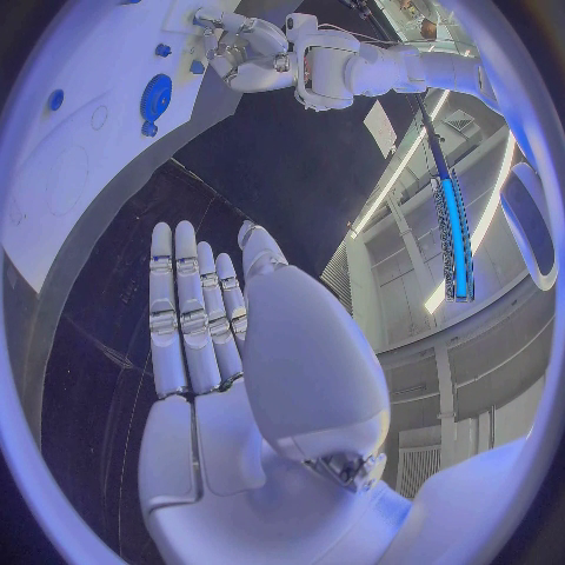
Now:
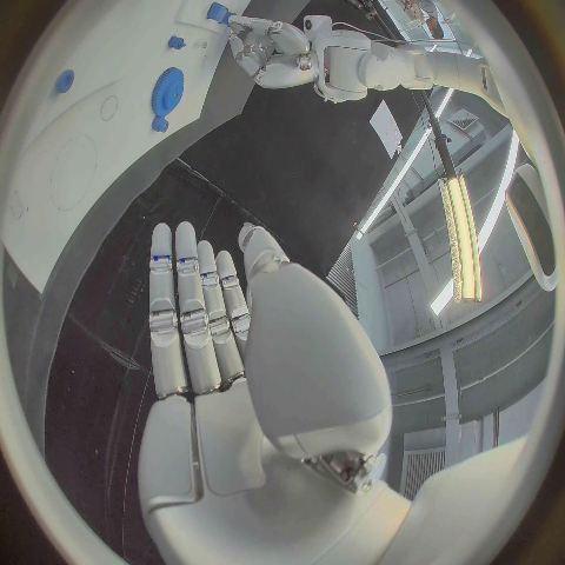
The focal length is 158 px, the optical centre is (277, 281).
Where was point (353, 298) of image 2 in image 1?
[348, 297]
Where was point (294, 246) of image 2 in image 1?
[287, 245]
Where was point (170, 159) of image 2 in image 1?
[161, 161]
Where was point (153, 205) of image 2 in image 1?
[147, 205]
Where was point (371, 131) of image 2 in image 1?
[365, 131]
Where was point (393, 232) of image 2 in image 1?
[388, 231]
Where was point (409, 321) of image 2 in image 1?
[404, 320]
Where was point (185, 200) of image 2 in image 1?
[179, 200]
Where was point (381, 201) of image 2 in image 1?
[377, 200]
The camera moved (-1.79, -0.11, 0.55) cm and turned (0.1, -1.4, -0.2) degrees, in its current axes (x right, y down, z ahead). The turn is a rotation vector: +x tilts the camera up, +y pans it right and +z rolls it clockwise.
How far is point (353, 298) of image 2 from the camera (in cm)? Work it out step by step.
In image 1: (348, 297)
Lens distortion: small
Without the rotation = (348, 297) rotated by (-0.1, 1.4, 0.2) degrees = (353, 298)
Shift in x = 353 - 353 = 0 px, too small to triangulate
Depth ≈ 165.6 cm
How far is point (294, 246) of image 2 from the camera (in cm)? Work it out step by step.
In image 1: (287, 245)
Lens distortion: too large to triangulate
Depth ≈ 107.3 cm
